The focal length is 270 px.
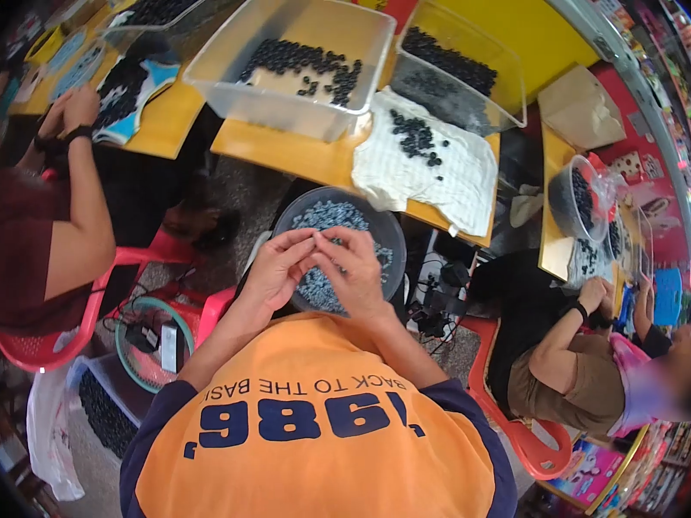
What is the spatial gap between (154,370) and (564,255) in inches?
45.23

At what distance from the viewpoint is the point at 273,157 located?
0.438 meters

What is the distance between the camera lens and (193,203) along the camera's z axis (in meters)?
0.840

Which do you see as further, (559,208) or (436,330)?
(436,330)

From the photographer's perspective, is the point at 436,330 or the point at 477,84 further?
the point at 436,330

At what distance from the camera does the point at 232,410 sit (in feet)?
0.680

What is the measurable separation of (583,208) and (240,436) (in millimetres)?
898

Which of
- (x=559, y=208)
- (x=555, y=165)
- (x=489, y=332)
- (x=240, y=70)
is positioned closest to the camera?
(x=240, y=70)

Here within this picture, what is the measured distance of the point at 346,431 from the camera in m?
0.201

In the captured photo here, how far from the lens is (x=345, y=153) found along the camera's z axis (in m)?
0.467

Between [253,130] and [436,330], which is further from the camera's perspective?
[436,330]

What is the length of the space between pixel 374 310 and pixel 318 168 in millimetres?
263

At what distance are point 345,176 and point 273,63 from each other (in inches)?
12.47

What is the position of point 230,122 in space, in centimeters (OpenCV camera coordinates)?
(-21.9, -25.5, 42.2)

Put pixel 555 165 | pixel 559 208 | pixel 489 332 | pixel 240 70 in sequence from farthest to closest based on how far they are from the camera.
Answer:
pixel 489 332
pixel 555 165
pixel 559 208
pixel 240 70

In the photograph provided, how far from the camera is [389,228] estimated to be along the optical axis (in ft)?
1.623

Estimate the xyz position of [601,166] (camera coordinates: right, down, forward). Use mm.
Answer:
(848, -307, 532)

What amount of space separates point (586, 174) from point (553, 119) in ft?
0.660

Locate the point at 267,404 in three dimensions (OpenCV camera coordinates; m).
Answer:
(-0.074, 0.137, 0.217)

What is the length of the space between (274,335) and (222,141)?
35.2cm

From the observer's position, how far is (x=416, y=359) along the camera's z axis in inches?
14.70

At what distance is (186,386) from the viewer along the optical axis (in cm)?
27.7

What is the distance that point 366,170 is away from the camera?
470 millimetres
